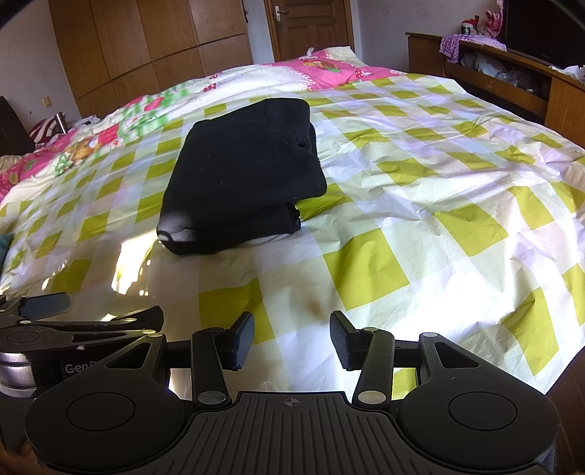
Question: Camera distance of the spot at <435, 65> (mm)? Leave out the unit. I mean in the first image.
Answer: 1003

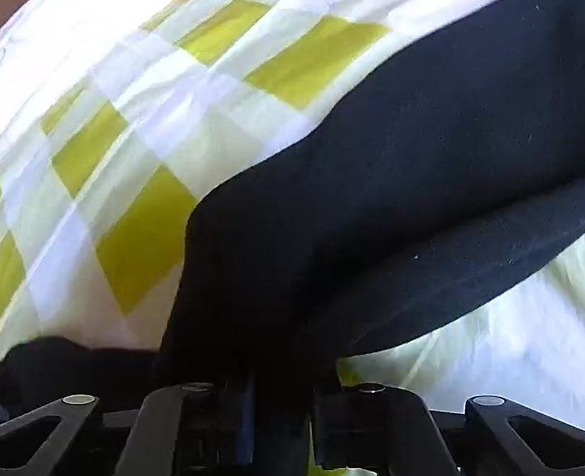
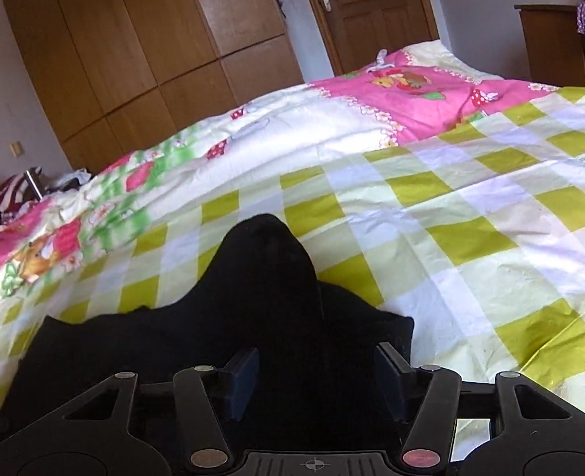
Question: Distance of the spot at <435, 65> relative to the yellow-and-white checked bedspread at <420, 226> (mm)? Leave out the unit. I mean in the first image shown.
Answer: 1367

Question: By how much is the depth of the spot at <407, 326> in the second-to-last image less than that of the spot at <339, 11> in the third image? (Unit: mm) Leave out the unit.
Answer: 2158

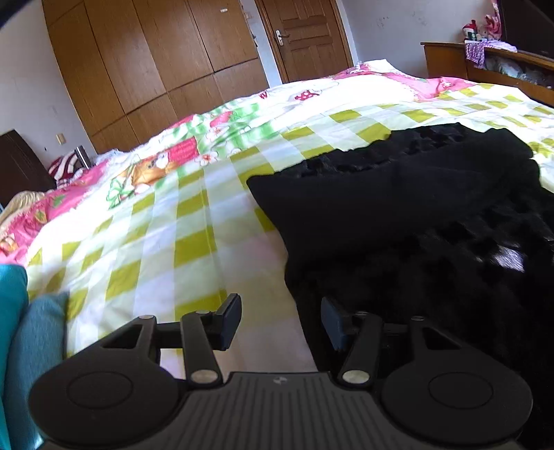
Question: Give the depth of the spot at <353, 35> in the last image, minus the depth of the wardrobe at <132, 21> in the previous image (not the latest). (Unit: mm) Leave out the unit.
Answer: 442

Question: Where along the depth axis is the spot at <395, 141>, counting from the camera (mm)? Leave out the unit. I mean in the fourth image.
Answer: 345

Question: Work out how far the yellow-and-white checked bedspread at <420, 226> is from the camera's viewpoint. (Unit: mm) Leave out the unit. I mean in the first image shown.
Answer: 210

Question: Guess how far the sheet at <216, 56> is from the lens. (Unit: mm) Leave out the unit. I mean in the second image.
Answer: 289

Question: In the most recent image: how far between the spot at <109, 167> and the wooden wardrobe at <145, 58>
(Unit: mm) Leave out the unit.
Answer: 1370

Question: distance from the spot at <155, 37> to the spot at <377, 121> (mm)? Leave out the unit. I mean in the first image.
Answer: 2263

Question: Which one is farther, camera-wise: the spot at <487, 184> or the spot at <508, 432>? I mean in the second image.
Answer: spot at <487, 184>

